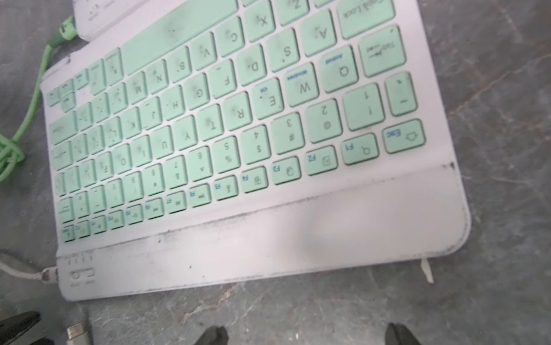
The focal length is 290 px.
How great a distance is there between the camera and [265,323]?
132 millimetres

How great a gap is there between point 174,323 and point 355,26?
6.39 inches

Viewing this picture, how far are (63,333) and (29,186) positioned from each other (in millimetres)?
105

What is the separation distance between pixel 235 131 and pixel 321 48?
52mm

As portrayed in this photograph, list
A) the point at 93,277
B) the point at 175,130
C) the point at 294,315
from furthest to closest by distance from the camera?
the point at 93,277 > the point at 175,130 > the point at 294,315

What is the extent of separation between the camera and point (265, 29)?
0.132 meters

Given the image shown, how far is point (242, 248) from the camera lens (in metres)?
0.136

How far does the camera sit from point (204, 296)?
0.500 feet

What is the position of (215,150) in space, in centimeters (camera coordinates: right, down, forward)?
(-2.8, -1.0, 14.6)

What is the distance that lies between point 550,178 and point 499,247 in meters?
0.025

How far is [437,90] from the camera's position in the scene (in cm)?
9.7

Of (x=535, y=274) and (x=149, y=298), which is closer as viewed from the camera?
(x=535, y=274)

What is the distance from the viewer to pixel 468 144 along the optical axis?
0.094 metres

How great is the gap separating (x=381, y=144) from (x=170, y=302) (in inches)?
5.32

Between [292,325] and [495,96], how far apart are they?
11.3cm

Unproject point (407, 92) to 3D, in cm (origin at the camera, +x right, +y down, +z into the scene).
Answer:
(4.8, -2.7, 10.1)

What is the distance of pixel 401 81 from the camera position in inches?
4.03

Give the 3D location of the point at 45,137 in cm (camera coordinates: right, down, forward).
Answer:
(-16.8, -2.4, 23.7)

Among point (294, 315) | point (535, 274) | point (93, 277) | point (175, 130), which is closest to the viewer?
point (535, 274)

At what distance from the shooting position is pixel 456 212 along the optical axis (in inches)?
3.59

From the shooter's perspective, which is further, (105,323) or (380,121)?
(105,323)

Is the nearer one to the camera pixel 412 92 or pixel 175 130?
pixel 412 92

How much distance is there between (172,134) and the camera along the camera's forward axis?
16.2 centimetres
